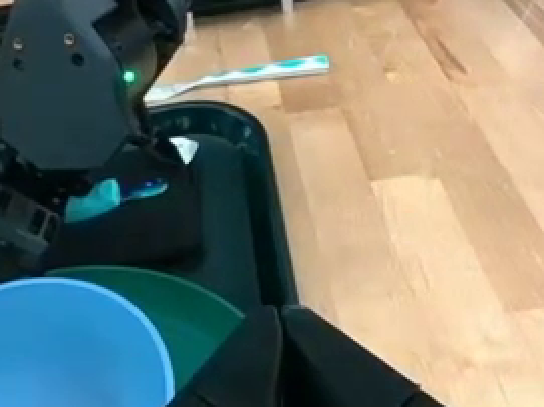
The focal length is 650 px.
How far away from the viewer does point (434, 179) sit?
1.620ft

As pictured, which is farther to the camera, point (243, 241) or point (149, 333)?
point (243, 241)

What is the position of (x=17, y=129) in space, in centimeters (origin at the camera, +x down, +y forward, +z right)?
(-3.6, 30.6, -12.4)

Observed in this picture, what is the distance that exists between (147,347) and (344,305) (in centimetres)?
15.0

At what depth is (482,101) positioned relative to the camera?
563 mm

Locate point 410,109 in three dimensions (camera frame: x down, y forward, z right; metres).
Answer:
(-0.078, 0.560, 0.113)

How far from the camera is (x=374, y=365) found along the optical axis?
82mm

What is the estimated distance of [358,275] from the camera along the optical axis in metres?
0.430

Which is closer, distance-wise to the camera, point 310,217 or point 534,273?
point 534,273

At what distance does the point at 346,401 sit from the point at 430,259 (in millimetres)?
377

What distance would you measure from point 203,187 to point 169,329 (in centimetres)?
14.1

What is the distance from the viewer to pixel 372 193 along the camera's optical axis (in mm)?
487

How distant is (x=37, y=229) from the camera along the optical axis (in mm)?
350

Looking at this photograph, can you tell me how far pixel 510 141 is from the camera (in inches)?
20.47

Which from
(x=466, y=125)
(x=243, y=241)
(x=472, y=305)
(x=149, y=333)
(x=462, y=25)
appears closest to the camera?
(x=149, y=333)

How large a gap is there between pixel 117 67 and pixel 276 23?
42.8 centimetres

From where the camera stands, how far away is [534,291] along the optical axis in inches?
16.24

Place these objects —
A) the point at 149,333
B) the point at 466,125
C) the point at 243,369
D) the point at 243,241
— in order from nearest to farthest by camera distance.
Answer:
the point at 243,369 → the point at 149,333 → the point at 243,241 → the point at 466,125

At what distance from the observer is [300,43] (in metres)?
0.658

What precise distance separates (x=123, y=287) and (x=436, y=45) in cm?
39.5

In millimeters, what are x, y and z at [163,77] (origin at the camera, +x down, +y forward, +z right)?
(-123, 632, -107)
